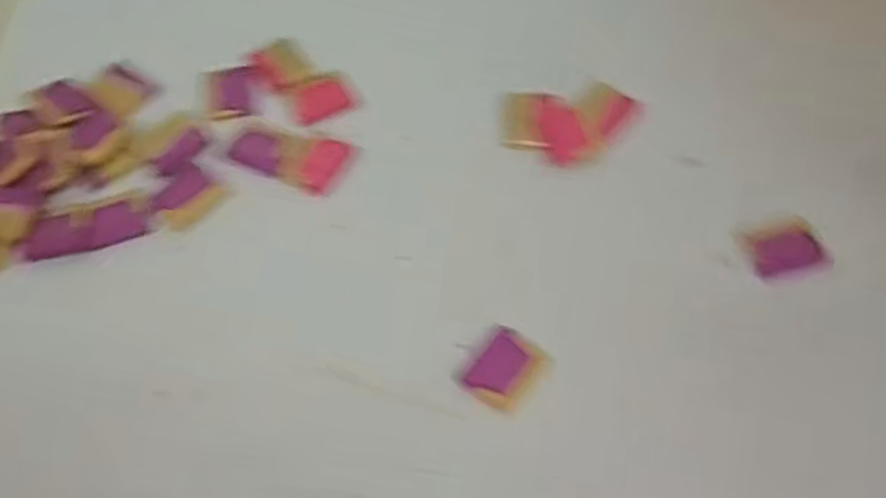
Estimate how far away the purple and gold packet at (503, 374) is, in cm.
44.0
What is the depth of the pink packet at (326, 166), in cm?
52.2
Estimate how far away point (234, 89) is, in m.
0.546
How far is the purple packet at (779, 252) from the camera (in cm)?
47.1
